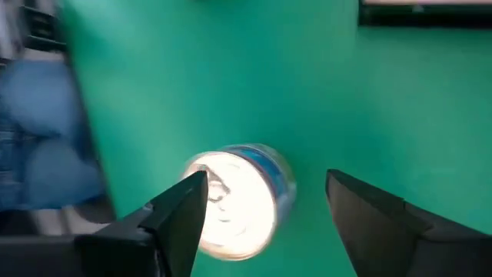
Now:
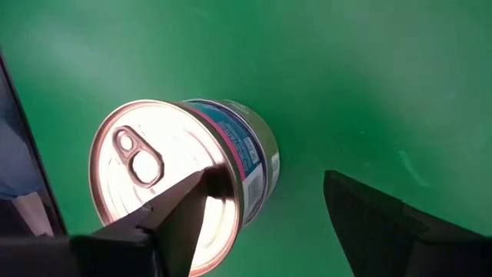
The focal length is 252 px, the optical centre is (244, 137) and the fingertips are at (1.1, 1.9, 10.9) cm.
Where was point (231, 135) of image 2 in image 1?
[270, 173]
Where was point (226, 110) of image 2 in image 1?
[263, 154]
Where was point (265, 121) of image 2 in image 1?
[286, 160]
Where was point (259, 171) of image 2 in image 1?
[286, 197]
